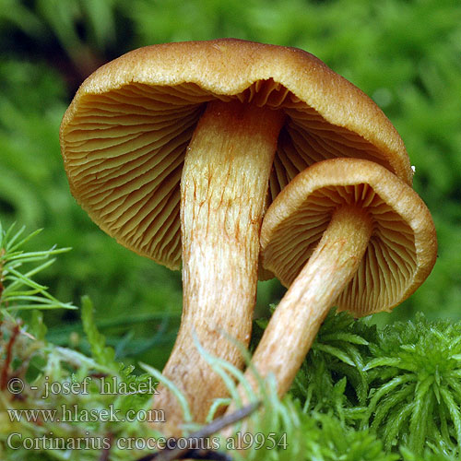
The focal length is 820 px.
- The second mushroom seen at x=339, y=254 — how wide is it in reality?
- 2.0 cm
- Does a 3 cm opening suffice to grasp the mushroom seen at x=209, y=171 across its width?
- no
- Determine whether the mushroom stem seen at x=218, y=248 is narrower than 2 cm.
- yes
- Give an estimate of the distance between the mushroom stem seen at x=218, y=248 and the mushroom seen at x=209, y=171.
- 1.1 cm
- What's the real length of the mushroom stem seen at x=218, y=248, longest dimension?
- 4.3 cm
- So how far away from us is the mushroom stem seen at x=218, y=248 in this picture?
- 10.4 cm
